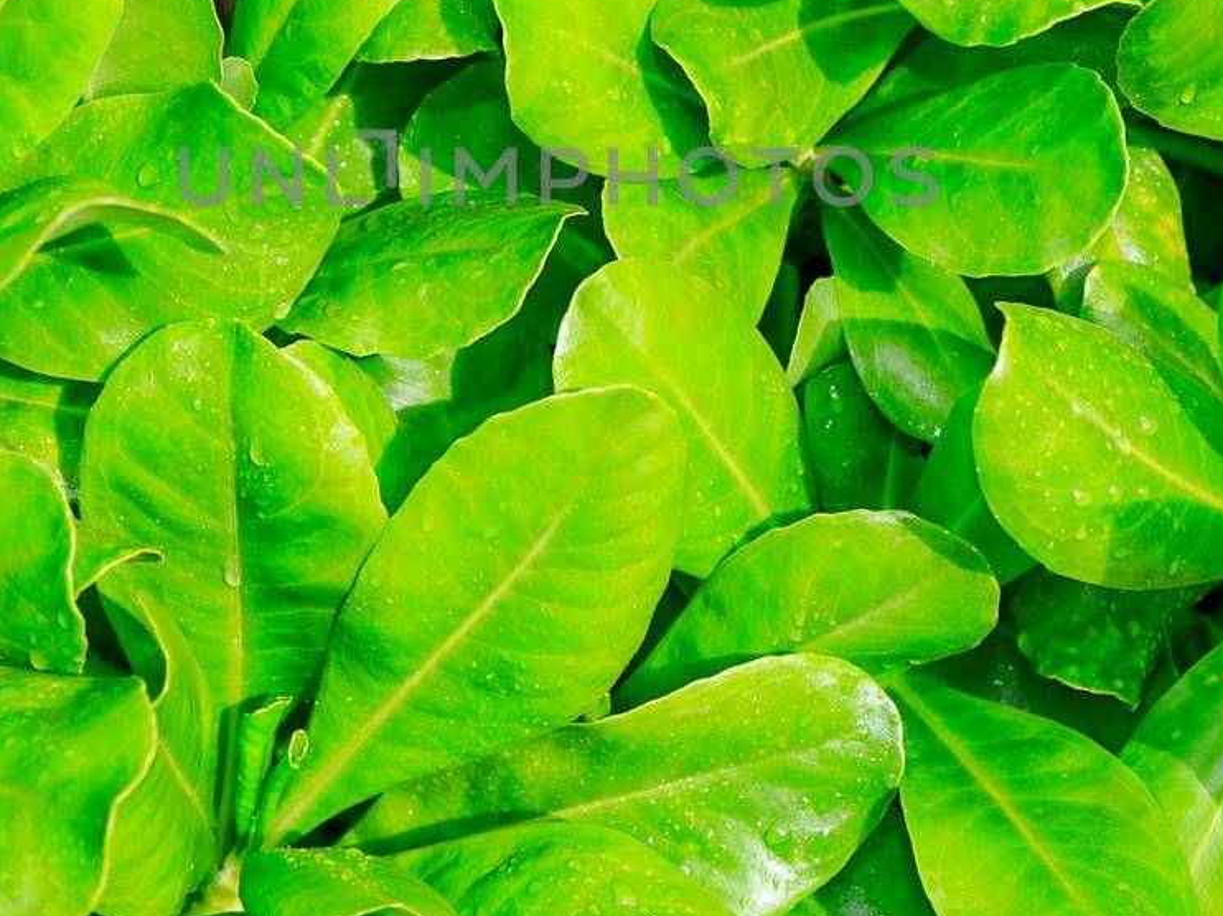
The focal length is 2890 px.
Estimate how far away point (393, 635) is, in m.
0.62
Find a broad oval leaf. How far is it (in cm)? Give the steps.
Position in the image: (495, 595)
Edges: (279, 832), (665, 406)
Size in pixels = sqrt((665 - 279)^2 + (832 - 406)^2) = 575 px
Physical size: about 12.2 cm
Distance = focal length * physical size / size in pixels = 2890 * 12.2 / 575 = 61.3 cm
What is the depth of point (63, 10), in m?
0.60
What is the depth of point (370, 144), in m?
0.70
